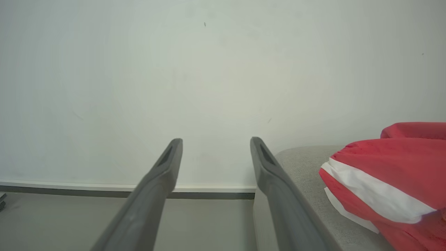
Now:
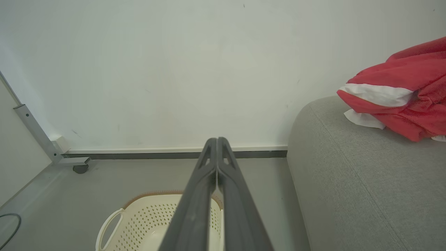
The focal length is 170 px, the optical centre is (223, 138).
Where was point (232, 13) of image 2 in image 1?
[187, 30]
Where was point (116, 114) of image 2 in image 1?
[37, 142]
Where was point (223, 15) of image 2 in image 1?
[175, 31]
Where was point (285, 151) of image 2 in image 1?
[253, 194]
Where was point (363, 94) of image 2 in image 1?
[359, 191]
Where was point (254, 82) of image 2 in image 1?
[217, 117]
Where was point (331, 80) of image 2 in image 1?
[307, 122]
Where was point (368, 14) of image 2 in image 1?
[355, 50]
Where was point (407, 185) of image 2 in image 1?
out of view
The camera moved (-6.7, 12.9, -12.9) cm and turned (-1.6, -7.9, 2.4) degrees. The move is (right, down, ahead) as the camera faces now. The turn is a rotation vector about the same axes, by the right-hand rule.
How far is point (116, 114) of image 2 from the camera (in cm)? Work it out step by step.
In image 1: (37, 142)
Lens distortion: too large to triangulate
Depth by eye ≈ 74.9 cm
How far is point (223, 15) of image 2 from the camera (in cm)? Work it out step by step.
In image 1: (175, 31)
Lens distortion: small
Corrected for the turn = (175, 31) rotated by (1.6, 7.9, -2.4) degrees = (194, 29)
Shift in x = 194 − 223 = -29 px
Pixels from centre = 194 − 223 = -29 px
Depth = (focal length × move right − pixels from centre × move ahead) ÷ shift = (170 × (-6.7) − (-29) × (-12.9)) ÷ (-29) = (-1139 − 374.1) ÷ (-29) = -1513.1 ÷ (-29) = 52.2 cm
